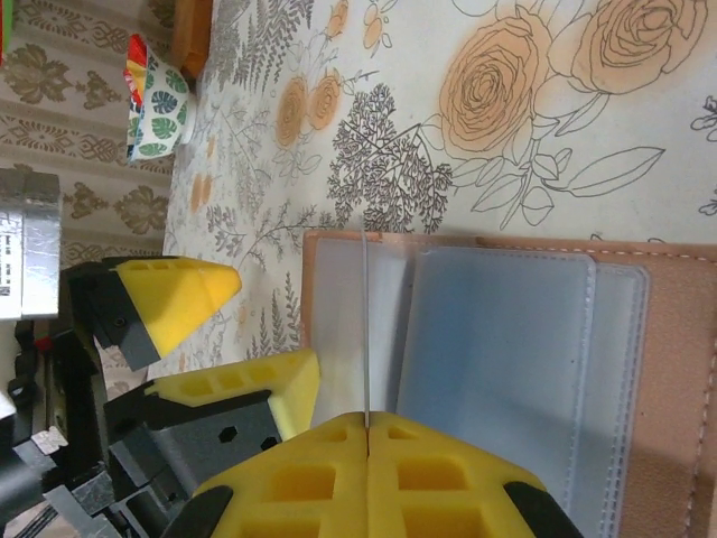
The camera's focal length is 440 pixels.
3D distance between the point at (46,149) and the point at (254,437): 0.568 m.
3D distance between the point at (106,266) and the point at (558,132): 0.217 m.
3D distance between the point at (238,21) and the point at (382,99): 0.255 m.
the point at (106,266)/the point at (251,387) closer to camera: The point at (251,387).
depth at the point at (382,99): 0.173 m.
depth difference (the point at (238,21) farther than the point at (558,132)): 0.251 m.
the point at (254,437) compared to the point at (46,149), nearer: The point at (254,437).
